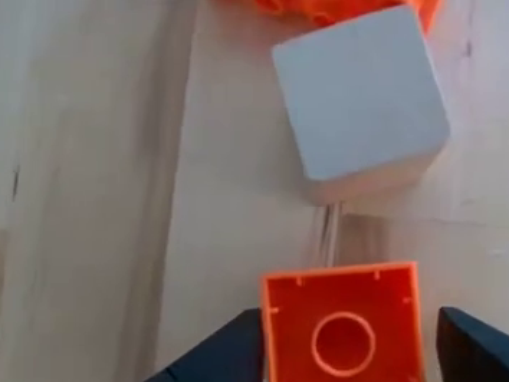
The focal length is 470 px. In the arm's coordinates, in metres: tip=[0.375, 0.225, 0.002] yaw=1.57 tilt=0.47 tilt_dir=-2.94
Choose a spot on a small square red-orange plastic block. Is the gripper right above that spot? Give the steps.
Small square red-orange plastic block: pixel (340, 312)
Spot straight below the gripper: (355, 327)
Error right in the picture ~ -0.003 m
Error up in the picture ~ 0.004 m
Picture right, in the arm's axes = (cos(yaw), sin(yaw)) = (cos(1.57), sin(1.57)) = (0.001, 1.000)
Picture up, in the arm's axes = (-sin(yaw), cos(yaw)) = (-1.000, 0.001)
Move = error right * picture right + error up * picture up = -0.003 * (0.001, 1.000) + 0.004 * (-1.000, 0.001) = (-0.004, -0.003) m
New position = tip + move = (0.375, 0.225) + (-0.004, -0.003) = (0.371, 0.222) m
Distance to move = sqrt((-0.004)**2 + (-0.003)**2) = 0.005 m
Lined up (within 0.02 m)? 0.005 < 0.02, so yes
